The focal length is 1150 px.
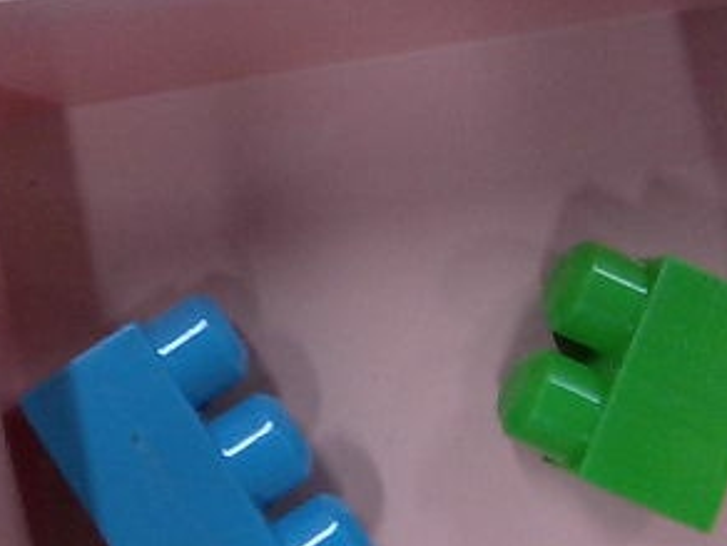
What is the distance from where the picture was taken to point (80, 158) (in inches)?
12.91

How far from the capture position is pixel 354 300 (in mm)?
340

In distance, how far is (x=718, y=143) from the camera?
0.354 m

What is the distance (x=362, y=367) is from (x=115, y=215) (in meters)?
0.084

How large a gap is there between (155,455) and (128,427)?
0.033ft

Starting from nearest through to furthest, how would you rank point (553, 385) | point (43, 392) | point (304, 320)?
point (43, 392) → point (553, 385) → point (304, 320)

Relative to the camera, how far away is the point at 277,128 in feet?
1.102

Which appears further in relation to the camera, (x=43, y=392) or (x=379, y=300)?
(x=379, y=300)

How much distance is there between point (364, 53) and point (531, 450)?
12.5cm

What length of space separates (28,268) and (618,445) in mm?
169

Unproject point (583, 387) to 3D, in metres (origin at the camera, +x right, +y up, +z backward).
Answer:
(0.058, -0.030, -0.318)

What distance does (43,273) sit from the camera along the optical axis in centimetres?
32.7

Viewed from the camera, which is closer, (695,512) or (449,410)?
(695,512)

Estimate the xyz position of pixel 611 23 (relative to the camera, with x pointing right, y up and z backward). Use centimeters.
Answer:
(7.2, 7.3, -34.9)

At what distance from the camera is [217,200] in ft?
1.096

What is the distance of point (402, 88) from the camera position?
341 millimetres

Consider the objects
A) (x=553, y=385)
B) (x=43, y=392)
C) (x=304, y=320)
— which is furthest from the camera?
(x=304, y=320)

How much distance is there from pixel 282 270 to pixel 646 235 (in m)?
0.107

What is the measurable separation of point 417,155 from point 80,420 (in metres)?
0.124

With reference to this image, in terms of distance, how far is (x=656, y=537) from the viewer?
0.353 metres

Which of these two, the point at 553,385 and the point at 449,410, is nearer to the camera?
the point at 553,385

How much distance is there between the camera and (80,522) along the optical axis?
32.8 cm

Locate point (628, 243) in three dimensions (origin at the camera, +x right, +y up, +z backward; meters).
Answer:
(0.077, 0.009, -0.351)
